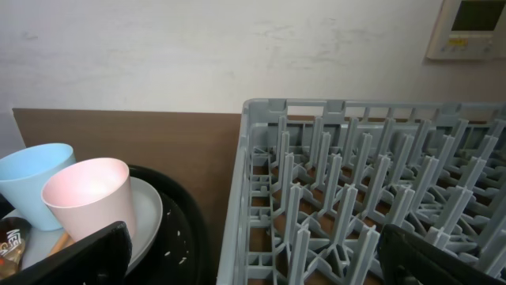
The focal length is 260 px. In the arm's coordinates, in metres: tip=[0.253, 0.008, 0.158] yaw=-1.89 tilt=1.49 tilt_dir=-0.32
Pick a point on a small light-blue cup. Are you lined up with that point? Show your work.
Small light-blue cup: pixel (32, 165)
Spot straight below the gripper: below the image
Gap right in the image ≈ -0.264 m
Gap up in the image ≈ 0.184 m
Image right, in the arm's axes = (cos(yaw), sin(yaw)) = (cos(-1.89), sin(-1.89)) = (-0.314, -0.949)
Image up, in the arm's axes = (-sin(yaw), cos(yaw)) = (0.949, -0.314)
Move = gap right × image right + gap up × image up = -0.264 × (-0.314, -0.949) + 0.184 × (0.949, -0.314) = (0.258, 0.193) m
Goal = tip + move = (0.253, 0.008) + (0.258, 0.193) = (0.511, 0.201) m
Length of the move = √(0.258² + 0.193²) = 0.322 m
Lined up (within 0.02 m)? 0.322 ≥ 0.02, so no
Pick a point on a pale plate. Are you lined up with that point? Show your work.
Pale plate: pixel (148, 207)
Spot straight below the gripper: below the image
Gap right in the image ≈ -0.135 m
Gap up in the image ≈ 0.182 m
Image right, in the arm's axes = (cos(yaw), sin(yaw)) = (cos(-1.89), sin(-1.89)) = (-0.314, -0.949)
Image up, in the arm's axes = (-sin(yaw), cos(yaw)) = (0.949, -0.314)
Move = gap right × image right + gap up × image up = -0.135 × (-0.314, -0.949) + 0.182 × (0.949, -0.314) = (0.215, 0.071) m
Goal = tip + move = (0.253, 0.008) + (0.215, 0.071) = (0.468, 0.079) m
Length of the move = √(0.215² + 0.071²) = 0.226 m
Lined up (within 0.02 m)? 0.226 ≥ 0.02, so no
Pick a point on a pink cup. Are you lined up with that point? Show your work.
Pink cup: pixel (87, 192)
Spot straight below the gripper: below the image
Gap right in the image ≈ -0.183 m
Gap up in the image ≈ 0.151 m
Image right, in the arm's axes = (cos(yaw), sin(yaw)) = (cos(-1.89), sin(-1.89)) = (-0.314, -0.949)
Image up, in the arm's axes = (-sin(yaw), cos(yaw)) = (0.949, -0.314)
Move = gap right × image right + gap up × image up = -0.183 × (-0.314, -0.949) + 0.151 × (0.949, -0.314) = (0.201, 0.126) m
Goal = tip + move = (0.253, 0.008) + (0.201, 0.126) = (0.454, 0.134) m
Length of the move = √(0.201² + 0.126²) = 0.237 m
Lined up (within 0.02 m)? 0.237 ≥ 0.02, so no
